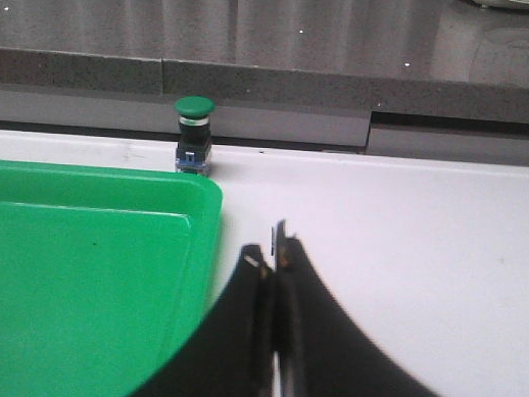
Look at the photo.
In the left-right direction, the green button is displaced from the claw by 7.0 centimetres to the left.
